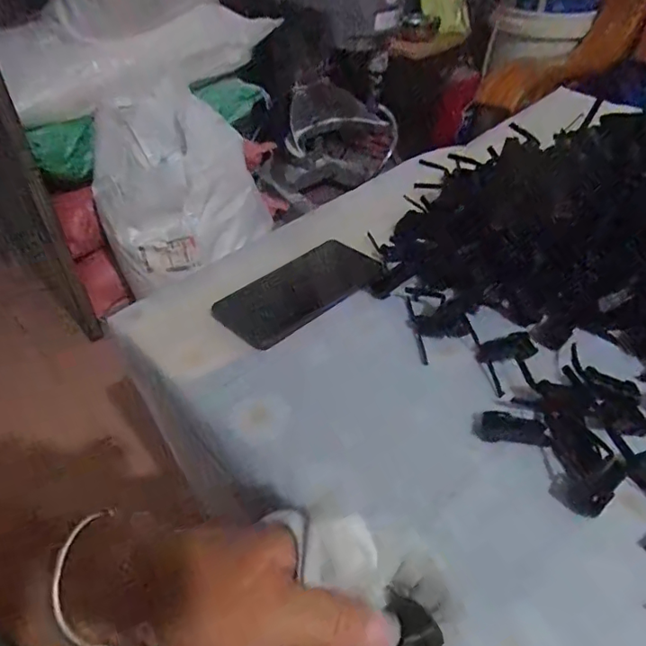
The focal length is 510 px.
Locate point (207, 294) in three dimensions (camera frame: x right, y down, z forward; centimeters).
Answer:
(-11.1, -2.7, 49.0)

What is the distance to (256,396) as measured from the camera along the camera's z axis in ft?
1.314

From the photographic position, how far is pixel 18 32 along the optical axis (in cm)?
107.1

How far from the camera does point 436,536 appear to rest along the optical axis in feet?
1.045

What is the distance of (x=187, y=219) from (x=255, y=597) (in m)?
0.869

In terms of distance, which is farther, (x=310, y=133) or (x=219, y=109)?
(x=310, y=133)

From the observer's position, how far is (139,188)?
101.7 centimetres

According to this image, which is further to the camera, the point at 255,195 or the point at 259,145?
the point at 259,145

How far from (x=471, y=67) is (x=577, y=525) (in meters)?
1.443

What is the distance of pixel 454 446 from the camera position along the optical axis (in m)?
0.372

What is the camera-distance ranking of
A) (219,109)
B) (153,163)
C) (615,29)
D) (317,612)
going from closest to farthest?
(317,612) < (153,163) < (219,109) < (615,29)

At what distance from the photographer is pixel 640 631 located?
0.280 meters

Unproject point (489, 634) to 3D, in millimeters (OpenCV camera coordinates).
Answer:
(91, 169, 277)

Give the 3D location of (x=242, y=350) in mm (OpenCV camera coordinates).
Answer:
(-69, 24, 439)

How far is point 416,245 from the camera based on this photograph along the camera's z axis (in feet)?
1.755

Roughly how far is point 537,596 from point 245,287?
1.124 feet

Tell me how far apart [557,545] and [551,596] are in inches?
1.30

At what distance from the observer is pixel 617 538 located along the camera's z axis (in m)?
0.318

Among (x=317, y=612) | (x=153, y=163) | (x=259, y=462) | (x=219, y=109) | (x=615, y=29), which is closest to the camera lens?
(x=317, y=612)

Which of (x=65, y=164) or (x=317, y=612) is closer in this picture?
(x=317, y=612)

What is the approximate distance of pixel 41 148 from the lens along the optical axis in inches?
39.83

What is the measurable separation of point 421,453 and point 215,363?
184 millimetres

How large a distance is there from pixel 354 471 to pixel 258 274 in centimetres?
23.2
